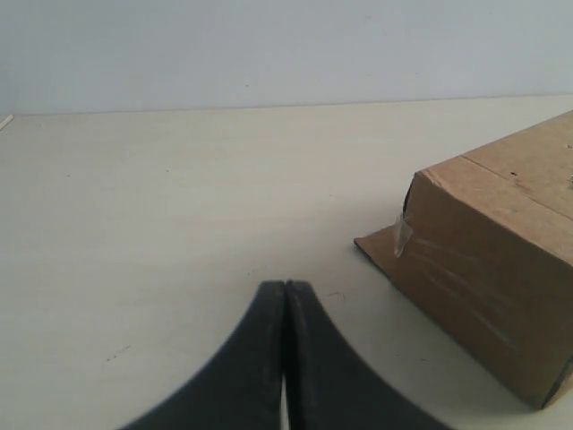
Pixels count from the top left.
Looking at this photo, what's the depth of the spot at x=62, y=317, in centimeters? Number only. 34.7
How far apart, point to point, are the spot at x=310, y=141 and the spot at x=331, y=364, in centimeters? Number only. 51.6
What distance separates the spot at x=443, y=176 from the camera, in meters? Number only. 0.305
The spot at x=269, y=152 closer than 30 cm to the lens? no
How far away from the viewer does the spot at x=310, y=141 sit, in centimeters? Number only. 58.3
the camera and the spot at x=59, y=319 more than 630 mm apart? no
